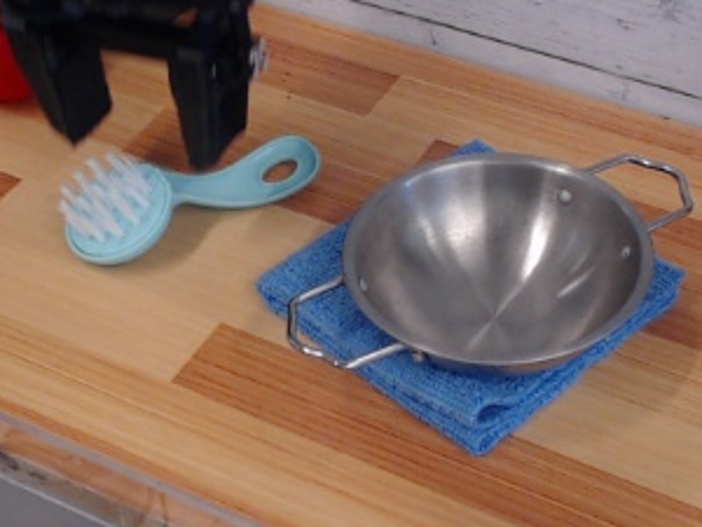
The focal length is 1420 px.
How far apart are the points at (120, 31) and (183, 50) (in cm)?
3.1
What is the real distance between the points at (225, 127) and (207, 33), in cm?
4.5
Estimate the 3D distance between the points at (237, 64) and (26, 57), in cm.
8.0
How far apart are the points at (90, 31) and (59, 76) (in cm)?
2.4
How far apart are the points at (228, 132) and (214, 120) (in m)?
0.02
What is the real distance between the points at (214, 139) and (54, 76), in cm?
6.3
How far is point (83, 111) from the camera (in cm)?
51.2
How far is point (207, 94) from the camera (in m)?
0.46
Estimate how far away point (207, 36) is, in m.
0.46
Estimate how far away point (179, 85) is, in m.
0.46
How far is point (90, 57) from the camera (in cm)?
50.8
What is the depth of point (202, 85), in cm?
46.0
